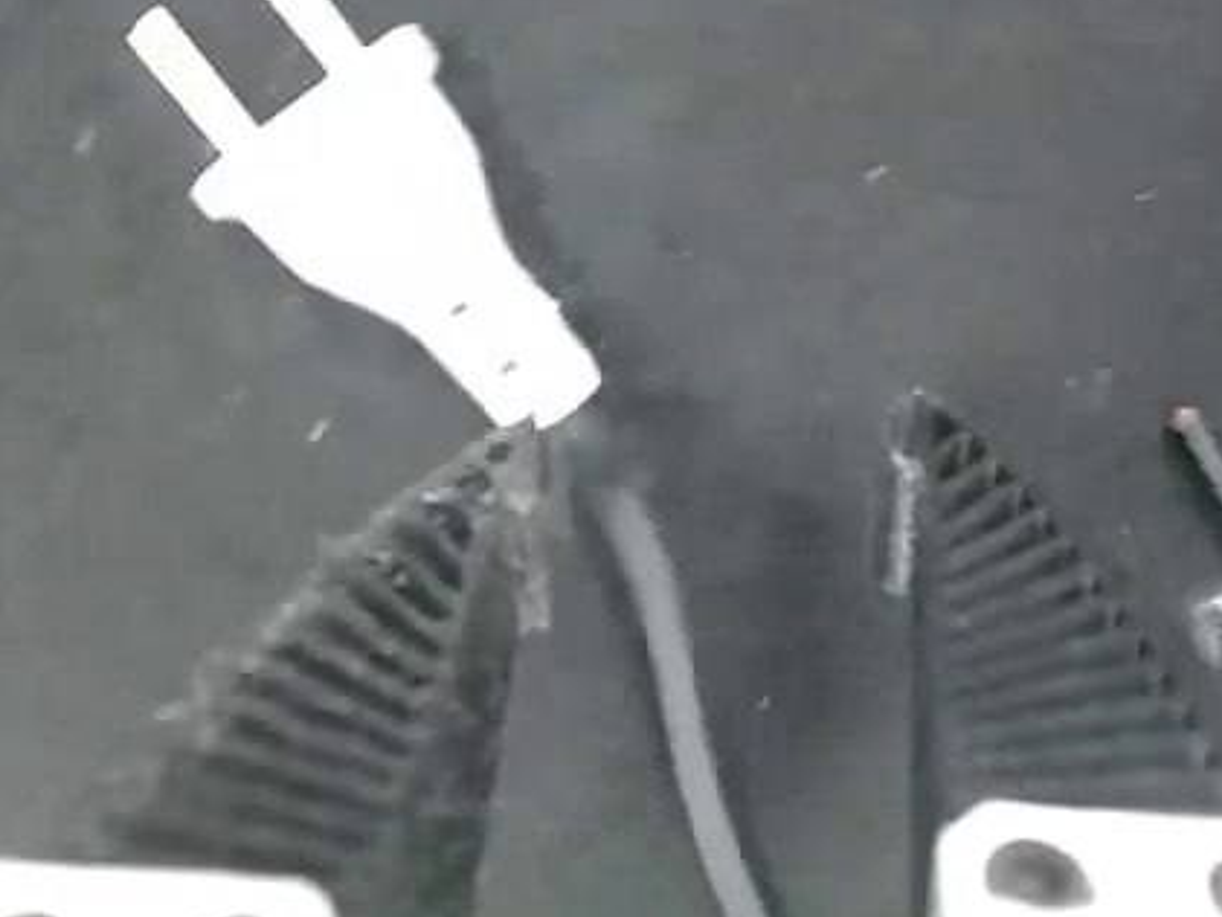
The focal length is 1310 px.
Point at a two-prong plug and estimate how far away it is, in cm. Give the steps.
Position in the image: (370, 216)
Edges: (267, 249), (474, 143)
Apparent size = sqrt((474 - 267)**2 + (249 - 143)**2) = 233 px
Real size ~ 2.3 cm
Depth = focal length * real size / apparent size = 1310 * 2.3 / 233 = 12.9 cm
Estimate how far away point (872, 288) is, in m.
0.146
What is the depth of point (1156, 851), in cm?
7.7
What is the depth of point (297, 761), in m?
0.087
